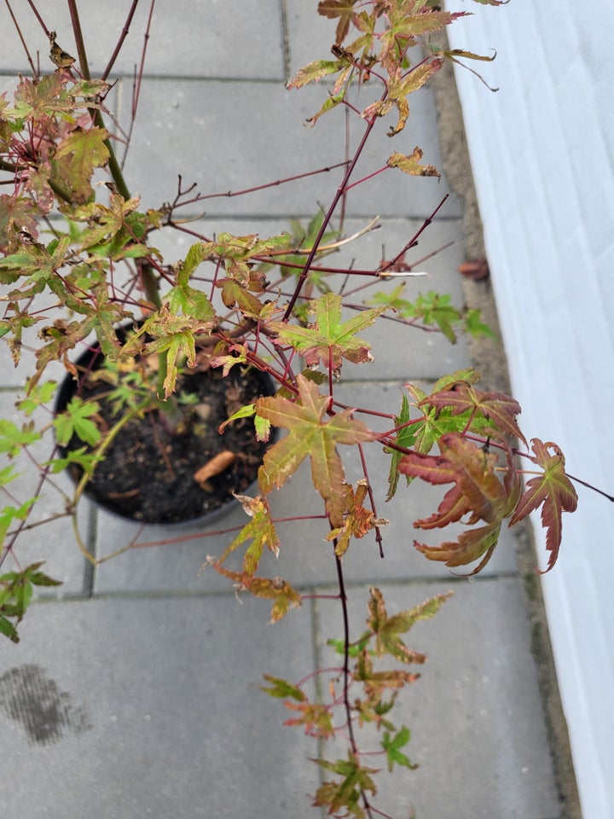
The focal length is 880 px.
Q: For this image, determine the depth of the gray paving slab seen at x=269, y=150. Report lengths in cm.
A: 87.6 cm
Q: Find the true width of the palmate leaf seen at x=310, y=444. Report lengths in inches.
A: 2.1 in
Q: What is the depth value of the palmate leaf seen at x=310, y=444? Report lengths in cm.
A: 42.0 cm
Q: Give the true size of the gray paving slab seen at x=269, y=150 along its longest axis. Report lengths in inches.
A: 12.8 in
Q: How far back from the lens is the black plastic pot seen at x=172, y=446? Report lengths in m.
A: 0.730 m
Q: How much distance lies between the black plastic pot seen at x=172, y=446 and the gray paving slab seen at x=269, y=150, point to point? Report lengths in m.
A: 0.330 m
